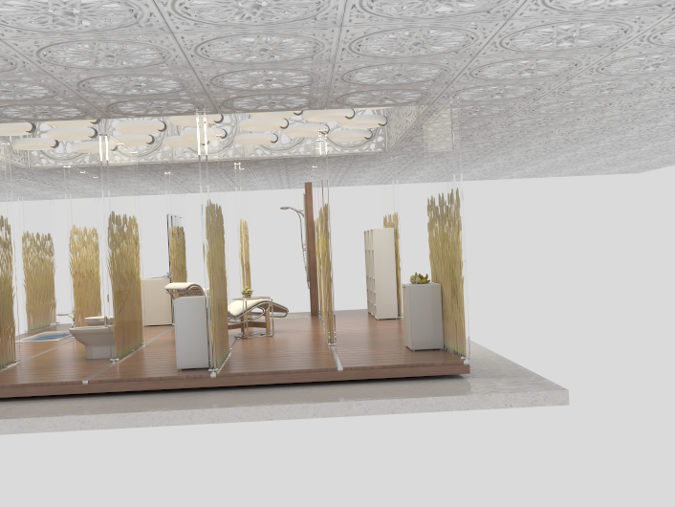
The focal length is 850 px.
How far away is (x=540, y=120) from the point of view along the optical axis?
38.1 feet

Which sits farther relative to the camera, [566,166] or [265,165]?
[566,166]

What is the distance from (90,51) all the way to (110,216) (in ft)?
10.7

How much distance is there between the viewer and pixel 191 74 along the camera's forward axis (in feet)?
24.9

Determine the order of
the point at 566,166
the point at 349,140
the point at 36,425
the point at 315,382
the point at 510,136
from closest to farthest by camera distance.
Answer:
the point at 36,425
the point at 315,382
the point at 510,136
the point at 349,140
the point at 566,166

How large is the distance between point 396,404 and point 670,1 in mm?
3844

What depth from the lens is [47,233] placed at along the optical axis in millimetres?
15523

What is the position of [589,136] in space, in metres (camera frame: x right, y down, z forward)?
(4.05, -1.88, 13.73)

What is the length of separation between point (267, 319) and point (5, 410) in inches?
194

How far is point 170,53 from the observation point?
677 centimetres

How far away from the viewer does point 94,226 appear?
45.8ft

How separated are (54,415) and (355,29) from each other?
4.14 meters

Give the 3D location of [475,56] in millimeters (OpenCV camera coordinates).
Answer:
(1211, -1723, 7479)

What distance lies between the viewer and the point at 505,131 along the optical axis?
41.4 feet

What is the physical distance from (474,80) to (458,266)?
6.27 ft

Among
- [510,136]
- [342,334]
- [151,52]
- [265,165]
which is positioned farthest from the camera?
[265,165]

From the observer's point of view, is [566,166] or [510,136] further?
[566,166]

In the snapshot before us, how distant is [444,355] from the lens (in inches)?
351

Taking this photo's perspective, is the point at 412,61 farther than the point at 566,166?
No

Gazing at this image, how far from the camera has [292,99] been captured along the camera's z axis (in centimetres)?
913

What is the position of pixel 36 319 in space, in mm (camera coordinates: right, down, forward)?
(-5235, 1141, 14653)

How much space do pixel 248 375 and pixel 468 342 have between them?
2196 mm

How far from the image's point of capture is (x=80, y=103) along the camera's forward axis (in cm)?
873
